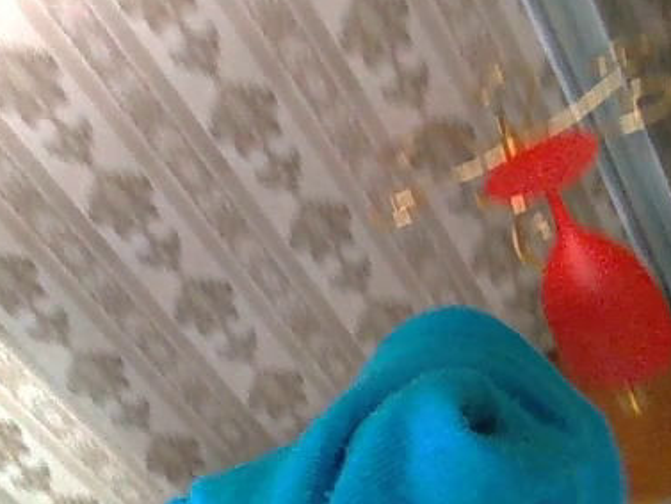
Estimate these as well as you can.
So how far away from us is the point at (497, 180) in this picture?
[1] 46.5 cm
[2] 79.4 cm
1
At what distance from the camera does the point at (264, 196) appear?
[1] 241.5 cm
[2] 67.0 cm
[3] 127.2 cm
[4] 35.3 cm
2
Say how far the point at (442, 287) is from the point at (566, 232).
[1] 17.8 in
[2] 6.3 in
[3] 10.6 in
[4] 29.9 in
3
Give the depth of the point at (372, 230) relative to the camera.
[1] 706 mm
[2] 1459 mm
1
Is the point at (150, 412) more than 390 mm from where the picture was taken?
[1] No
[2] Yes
2
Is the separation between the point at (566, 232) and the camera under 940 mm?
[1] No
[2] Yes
2
